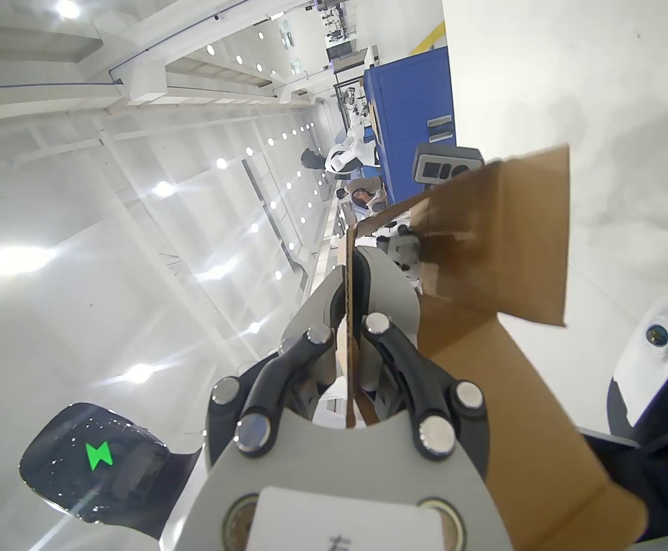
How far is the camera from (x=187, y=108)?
4786 mm

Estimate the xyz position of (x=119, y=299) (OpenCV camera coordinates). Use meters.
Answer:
(-3.142, 0.474, 3.303)

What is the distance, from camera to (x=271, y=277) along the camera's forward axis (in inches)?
228.65

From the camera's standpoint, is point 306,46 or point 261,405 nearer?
point 261,405

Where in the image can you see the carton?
(501, 251)

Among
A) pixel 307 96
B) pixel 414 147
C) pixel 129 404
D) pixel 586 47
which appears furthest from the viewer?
pixel 307 96

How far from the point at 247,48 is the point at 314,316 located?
800.4 centimetres

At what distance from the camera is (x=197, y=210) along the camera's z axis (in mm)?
4586

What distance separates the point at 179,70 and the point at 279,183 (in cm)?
312.0

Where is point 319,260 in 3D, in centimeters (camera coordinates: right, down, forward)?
(-67.1, -16.6, 740.5)

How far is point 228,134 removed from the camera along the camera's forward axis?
5631 millimetres

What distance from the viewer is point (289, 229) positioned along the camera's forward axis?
677.8 centimetres

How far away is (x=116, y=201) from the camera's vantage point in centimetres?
350.9

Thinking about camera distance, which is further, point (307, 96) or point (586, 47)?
point (307, 96)

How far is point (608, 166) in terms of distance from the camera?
230 mm

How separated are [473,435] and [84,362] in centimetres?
443.8

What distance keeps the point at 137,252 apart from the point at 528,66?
4728 mm

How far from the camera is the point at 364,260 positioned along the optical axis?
11.7 centimetres
